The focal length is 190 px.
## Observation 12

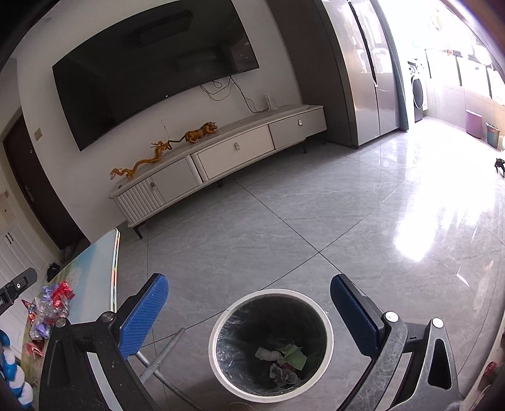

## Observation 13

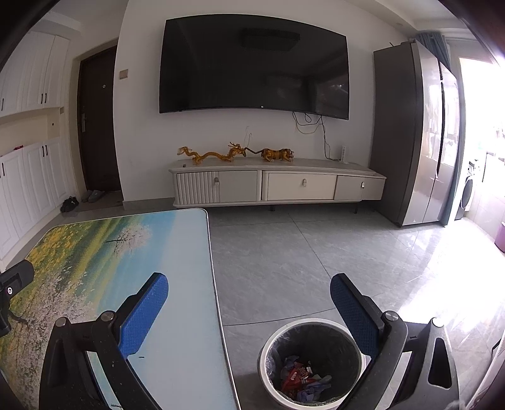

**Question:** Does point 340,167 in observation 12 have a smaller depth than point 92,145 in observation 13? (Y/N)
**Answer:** Y

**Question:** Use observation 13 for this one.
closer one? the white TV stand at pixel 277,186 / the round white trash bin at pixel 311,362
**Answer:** the round white trash bin

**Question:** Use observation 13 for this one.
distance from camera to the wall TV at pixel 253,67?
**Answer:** 112.2 cm

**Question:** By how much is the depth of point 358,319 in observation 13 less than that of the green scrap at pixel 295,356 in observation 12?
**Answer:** 34.5 cm

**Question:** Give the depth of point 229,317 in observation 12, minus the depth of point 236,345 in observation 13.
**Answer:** -20.4 cm

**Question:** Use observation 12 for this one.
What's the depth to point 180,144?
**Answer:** 134.4 cm

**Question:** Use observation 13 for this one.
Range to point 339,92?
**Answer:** 126.2 cm

